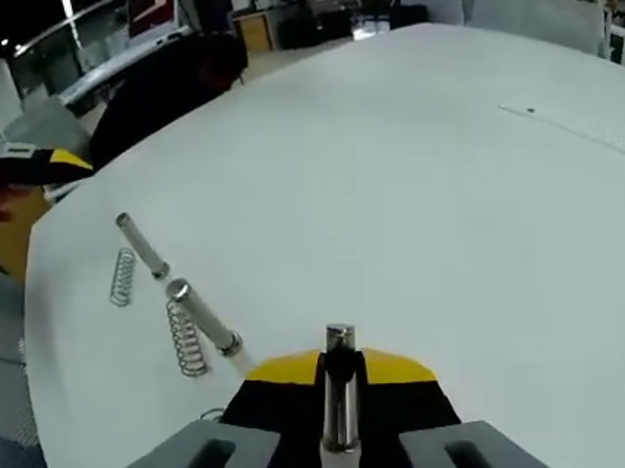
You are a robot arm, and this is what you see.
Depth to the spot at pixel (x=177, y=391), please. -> 15.5 cm
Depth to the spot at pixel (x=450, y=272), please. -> 17.7 cm
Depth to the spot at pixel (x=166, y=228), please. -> 27.2 cm
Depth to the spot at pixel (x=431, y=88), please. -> 38.6 cm
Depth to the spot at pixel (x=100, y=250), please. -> 27.2 cm
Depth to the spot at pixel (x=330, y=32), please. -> 422.5 cm
